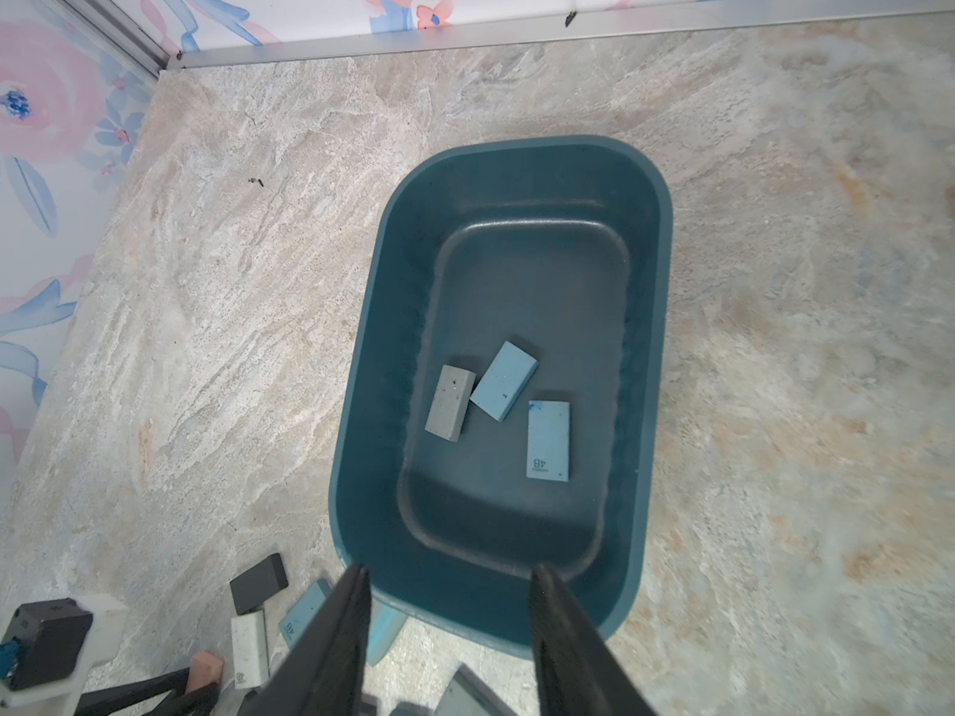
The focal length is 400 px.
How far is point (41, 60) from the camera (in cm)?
45.2
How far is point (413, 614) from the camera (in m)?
0.201
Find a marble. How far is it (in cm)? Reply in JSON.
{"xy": [846, 573], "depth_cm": 19.6}
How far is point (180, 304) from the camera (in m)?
0.407
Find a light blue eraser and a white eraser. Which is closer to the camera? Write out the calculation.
Light blue eraser: pixel (512, 366), depth ≈ 25.9 cm
White eraser: pixel (249, 645), depth ≈ 29.5 cm
Depths: 25.9 < 29.5
Closer to the camera: light blue eraser
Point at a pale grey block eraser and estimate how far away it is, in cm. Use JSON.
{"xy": [452, 391], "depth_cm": 26.9}
